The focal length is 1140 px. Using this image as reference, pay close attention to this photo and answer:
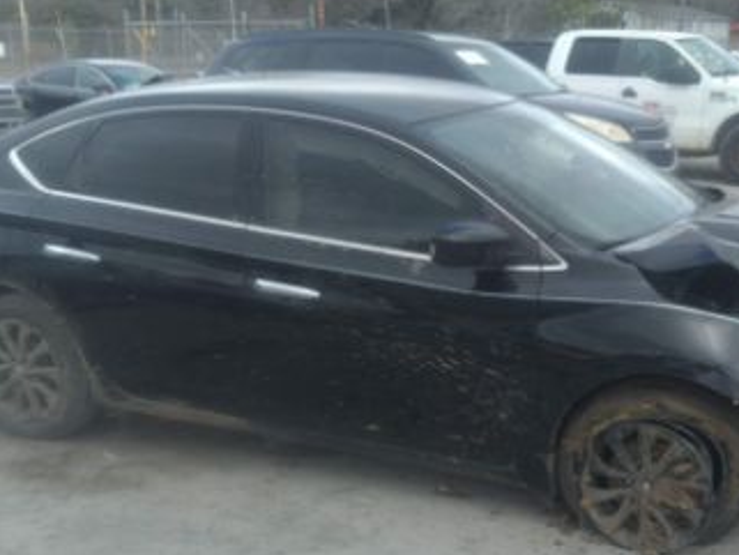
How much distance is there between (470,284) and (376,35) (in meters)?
7.29

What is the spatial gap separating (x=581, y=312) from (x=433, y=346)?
0.60m

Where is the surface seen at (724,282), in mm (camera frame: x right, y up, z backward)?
(1362, -16, -4302)

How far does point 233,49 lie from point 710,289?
851cm

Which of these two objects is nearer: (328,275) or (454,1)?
(328,275)

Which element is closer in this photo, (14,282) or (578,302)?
(578,302)

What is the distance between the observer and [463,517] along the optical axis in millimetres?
4574

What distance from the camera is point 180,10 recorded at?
180 feet

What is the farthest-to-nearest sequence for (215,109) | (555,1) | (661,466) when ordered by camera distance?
1. (555,1)
2. (215,109)
3. (661,466)

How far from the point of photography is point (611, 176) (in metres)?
5.15

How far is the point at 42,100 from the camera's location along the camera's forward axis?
18781mm

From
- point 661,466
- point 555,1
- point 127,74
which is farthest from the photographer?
point 555,1

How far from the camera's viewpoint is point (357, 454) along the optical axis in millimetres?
4793

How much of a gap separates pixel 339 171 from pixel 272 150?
1.14ft

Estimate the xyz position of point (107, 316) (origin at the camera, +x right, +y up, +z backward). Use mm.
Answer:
(-1163, -178, -5124)

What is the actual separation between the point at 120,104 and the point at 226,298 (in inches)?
46.5

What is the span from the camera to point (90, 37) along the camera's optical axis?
39.0 m

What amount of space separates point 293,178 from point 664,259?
156 centimetres

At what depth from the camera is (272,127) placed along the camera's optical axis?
4.89m

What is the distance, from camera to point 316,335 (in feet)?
15.2

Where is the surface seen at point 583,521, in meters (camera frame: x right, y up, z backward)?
(0.83, -0.95, -4.33)

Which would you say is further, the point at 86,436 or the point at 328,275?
the point at 86,436

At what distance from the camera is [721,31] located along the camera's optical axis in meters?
53.2
